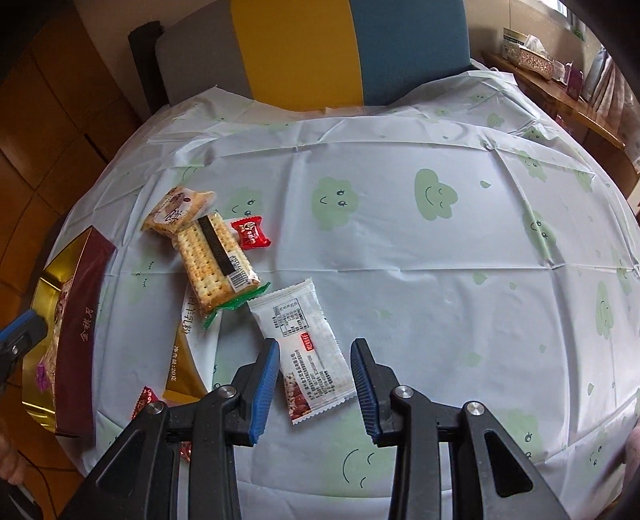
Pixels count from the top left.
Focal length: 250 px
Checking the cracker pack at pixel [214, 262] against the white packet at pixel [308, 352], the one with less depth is the white packet.
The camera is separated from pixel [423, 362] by 145mm.
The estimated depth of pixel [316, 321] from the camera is 162mm.
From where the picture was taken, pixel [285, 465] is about 127mm away.
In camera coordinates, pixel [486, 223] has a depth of 181mm.
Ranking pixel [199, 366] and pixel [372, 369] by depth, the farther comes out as pixel [199, 366].
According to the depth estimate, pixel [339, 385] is 141mm from the camera.
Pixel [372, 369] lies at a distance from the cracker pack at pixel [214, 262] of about 143mm.
